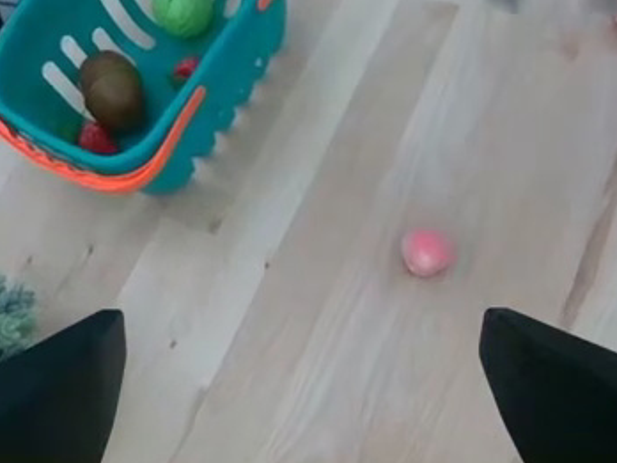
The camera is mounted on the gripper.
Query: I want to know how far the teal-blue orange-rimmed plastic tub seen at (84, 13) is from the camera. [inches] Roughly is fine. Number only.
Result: 18
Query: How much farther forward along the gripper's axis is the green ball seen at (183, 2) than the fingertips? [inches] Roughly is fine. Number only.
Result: 16
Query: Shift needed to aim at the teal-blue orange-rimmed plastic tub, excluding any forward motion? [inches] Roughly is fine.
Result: 6 left, 3 up
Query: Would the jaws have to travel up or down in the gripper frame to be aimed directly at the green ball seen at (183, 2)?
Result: up
